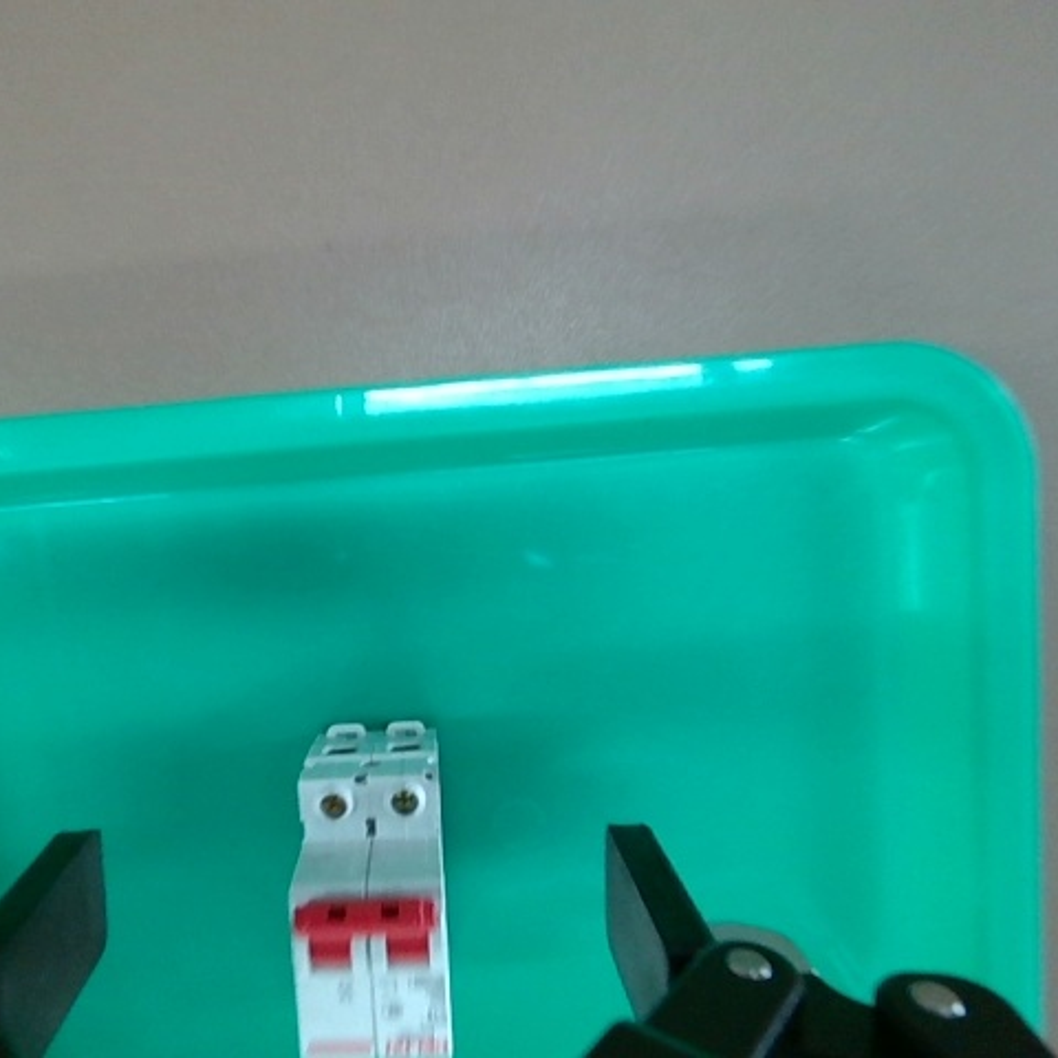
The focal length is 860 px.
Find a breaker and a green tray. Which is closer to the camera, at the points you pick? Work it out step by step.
Breaker: at (369, 880), depth ≈ 19.8 cm
Green tray: at (706, 600), depth ≈ 24.7 cm
Depths: 19.8 < 24.7
Closer to the camera: breaker
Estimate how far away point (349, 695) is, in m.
0.253
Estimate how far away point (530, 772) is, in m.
0.254
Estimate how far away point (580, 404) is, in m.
0.217
